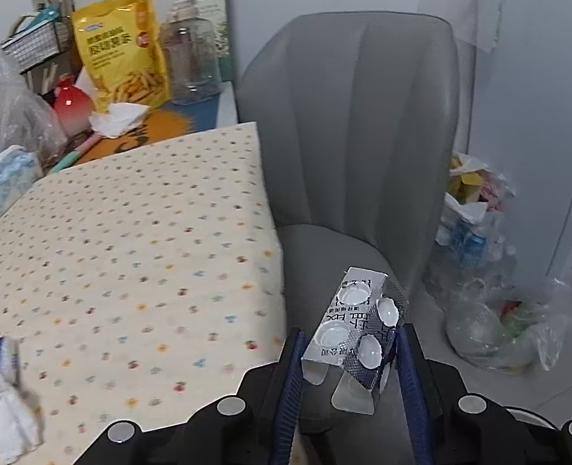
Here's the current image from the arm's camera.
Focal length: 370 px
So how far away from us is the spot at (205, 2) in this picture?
I'd estimate 76.9 centimetres.
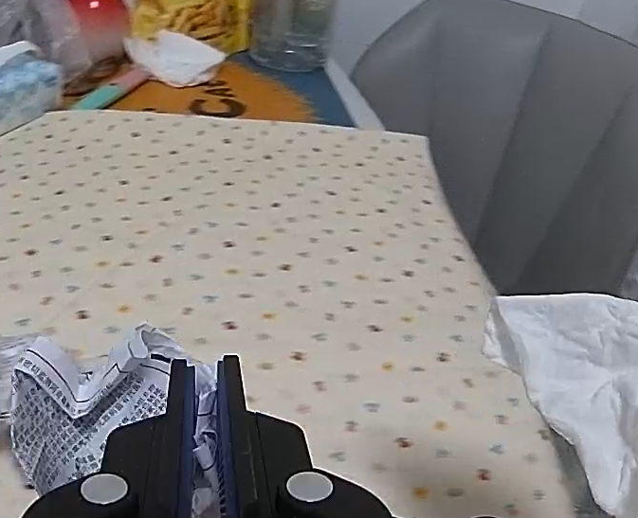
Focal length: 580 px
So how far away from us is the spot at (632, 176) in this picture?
I'd estimate 64.4 centimetres.
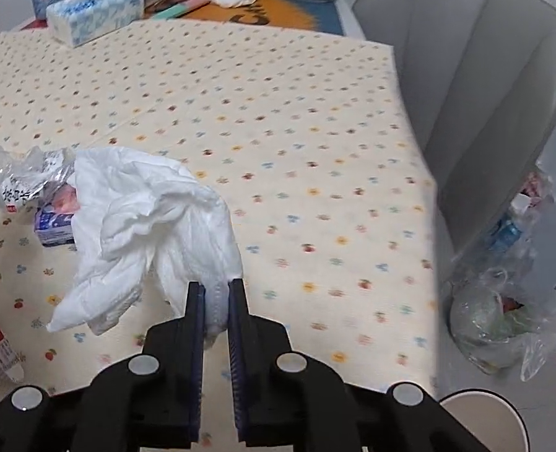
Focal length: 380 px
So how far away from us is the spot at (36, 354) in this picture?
I'd estimate 18.3 centimetres.
